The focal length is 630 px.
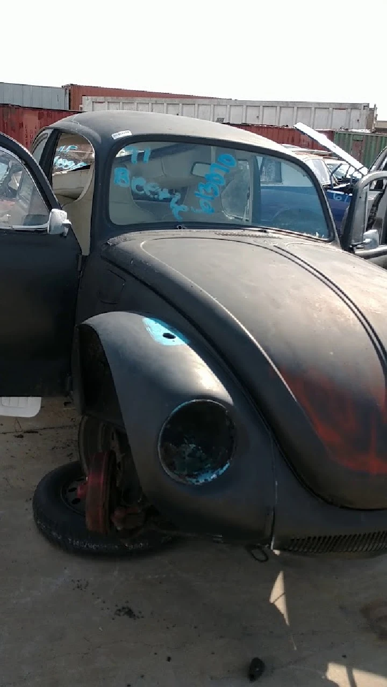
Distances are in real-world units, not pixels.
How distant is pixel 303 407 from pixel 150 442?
0.53 metres

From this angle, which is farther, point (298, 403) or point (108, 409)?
point (108, 409)

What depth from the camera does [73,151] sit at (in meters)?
4.41

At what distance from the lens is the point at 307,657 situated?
7.79ft

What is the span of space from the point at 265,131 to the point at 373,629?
19.1 meters

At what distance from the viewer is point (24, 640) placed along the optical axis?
2350 mm

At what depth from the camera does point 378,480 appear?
2.08 m

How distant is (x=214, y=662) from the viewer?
2324 millimetres

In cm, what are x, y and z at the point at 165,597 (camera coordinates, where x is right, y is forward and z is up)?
(-12, 266, -108)

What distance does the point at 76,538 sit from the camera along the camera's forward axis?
284 centimetres

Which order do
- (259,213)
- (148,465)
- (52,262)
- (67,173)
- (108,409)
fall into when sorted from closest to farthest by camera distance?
(148,465) < (108,409) < (52,262) < (259,213) < (67,173)

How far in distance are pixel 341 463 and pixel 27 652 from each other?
1340 mm

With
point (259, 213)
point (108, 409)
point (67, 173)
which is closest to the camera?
point (108, 409)

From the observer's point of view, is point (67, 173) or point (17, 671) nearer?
point (17, 671)

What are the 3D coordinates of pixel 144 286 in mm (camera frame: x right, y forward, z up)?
(-206, 2658, 240)

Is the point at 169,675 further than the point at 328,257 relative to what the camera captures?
No

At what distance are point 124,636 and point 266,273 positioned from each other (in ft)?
5.13

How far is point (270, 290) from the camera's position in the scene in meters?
2.50

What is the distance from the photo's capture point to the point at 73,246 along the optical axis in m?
3.08

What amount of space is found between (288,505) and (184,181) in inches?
86.5

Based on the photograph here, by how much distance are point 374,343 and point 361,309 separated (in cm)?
21

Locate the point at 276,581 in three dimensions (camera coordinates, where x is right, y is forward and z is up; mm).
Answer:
(374, 2824, -1073)

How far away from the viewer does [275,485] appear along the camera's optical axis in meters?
2.01
